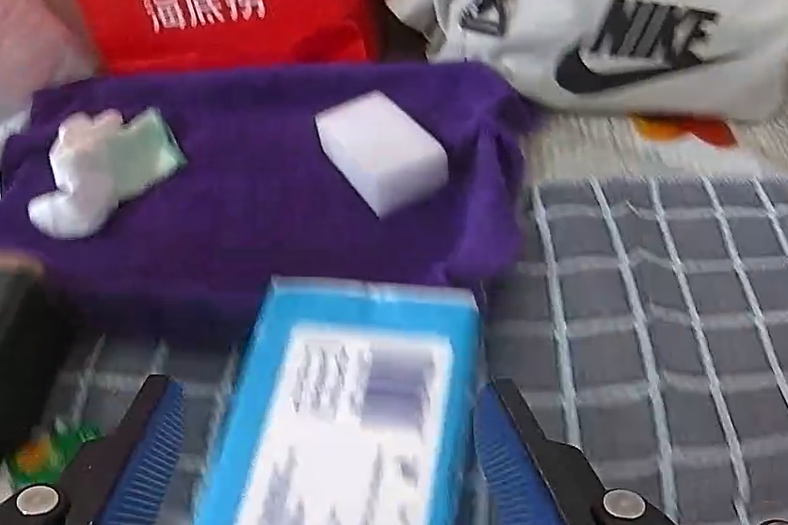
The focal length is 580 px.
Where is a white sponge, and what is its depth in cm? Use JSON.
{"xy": [376, 145], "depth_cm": 34.6}
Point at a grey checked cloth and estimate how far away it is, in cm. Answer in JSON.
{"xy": [752, 353], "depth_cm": 24.2}
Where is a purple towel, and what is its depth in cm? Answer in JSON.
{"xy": [183, 263], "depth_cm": 34.5}
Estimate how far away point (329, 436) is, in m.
0.20
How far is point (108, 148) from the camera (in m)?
0.39
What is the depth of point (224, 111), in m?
0.44
